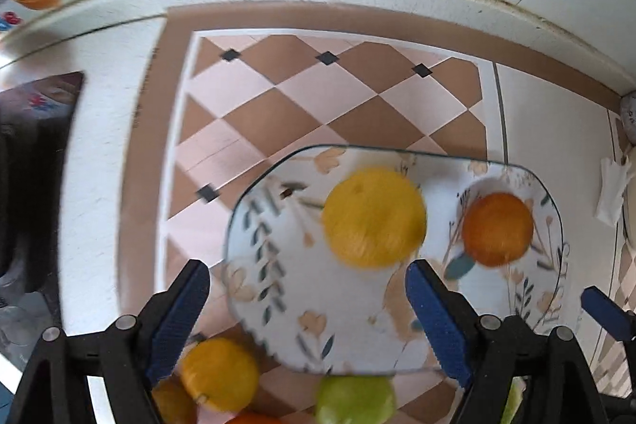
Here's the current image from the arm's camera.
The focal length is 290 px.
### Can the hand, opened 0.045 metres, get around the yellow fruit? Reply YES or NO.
NO

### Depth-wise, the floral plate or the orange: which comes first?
orange

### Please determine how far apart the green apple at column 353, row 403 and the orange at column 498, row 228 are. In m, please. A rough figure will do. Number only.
0.15

